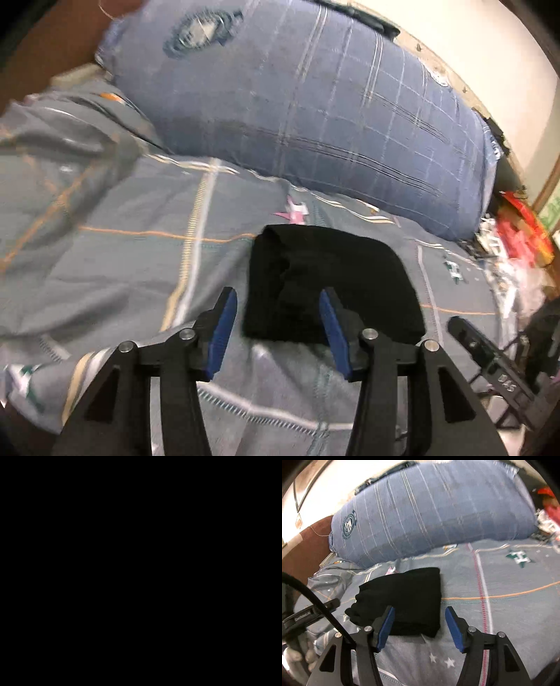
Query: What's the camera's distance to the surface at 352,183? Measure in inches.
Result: The depth is 18.3in.
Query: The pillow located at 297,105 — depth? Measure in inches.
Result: The pillow located at 297,105 sits about 14.7in away.
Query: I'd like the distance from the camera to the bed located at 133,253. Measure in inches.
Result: Depth: 8.1in.
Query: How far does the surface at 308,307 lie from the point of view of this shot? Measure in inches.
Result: 7.1in or so.
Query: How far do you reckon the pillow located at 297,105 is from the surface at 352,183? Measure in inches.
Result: 8.2in
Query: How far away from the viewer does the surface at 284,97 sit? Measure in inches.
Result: Maybe 14.2in.
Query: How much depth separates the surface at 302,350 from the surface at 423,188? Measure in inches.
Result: 11.3in farther.
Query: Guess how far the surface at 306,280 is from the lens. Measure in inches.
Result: 7.6in from the camera.
